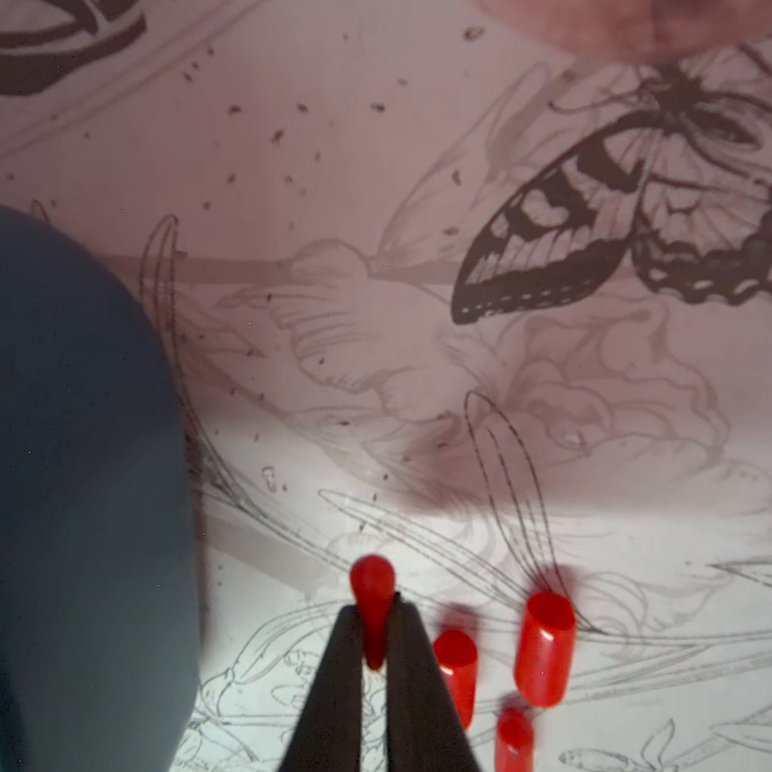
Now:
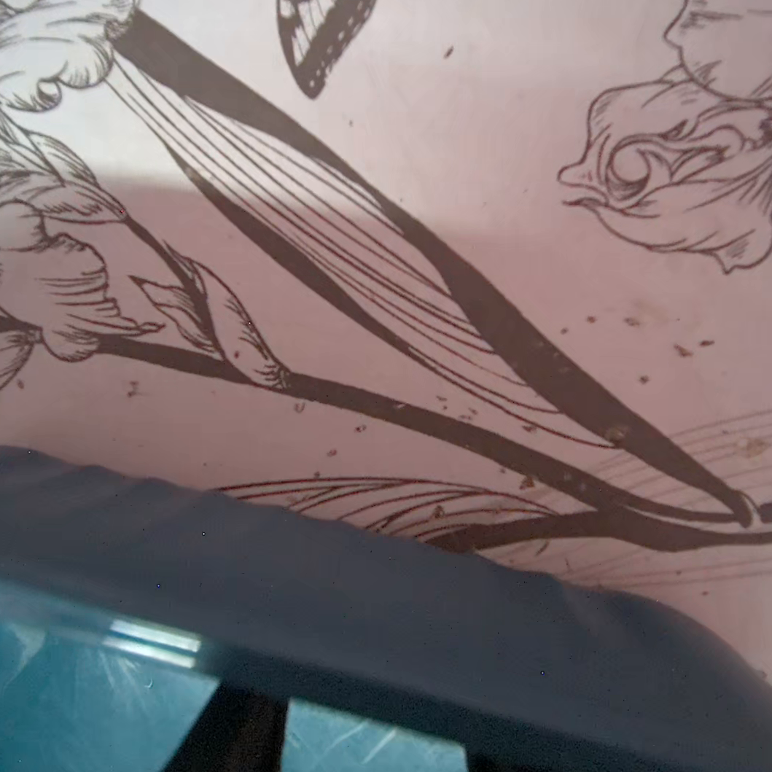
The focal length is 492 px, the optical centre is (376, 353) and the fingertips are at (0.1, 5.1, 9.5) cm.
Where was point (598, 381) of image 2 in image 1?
out of view
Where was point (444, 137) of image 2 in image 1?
out of view
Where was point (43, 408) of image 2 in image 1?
out of view
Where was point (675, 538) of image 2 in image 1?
[35, 74]
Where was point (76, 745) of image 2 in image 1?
out of view
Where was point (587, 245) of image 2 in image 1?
out of view
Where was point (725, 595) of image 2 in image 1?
[105, 131]
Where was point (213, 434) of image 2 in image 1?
out of view
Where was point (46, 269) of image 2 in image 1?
out of view
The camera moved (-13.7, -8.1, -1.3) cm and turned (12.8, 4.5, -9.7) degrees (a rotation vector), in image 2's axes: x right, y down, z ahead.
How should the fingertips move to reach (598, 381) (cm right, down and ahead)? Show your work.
In image 1: out of view, so can't triangulate
Depth by eye ≈ 11.4 cm
Right of the camera = (x - centre x) * depth / focal length = (598 - 376) * 11.4 / 492 = 5.1 cm
Down from the camera = (y - centre y) * depth / focal length = (381 - 353) * 11.4 / 492 = 0.6 cm
Offset = (right, down, depth) - fingertips = (5.1, 0.6, 11.4) - (0.1, 5.1, 9.5) = (5.0, -4.5, 1.9) cm
Would closing now pinch that exact spot? no
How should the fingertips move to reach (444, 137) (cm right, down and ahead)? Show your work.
In image 1: out of view, so can't triangulate
Depth by eye ≈ 11.3 cm
Right of the camera ≈ 1.6 cm
Down from the camera ≈ -4.6 cm
Offset = (right, down, depth) - fingertips = (1.6, -4.6, 11.3) - (0.1, 5.1, 9.5) = (1.5, -9.7, 1.8) cm
Would closing now pinch that exact spot? no
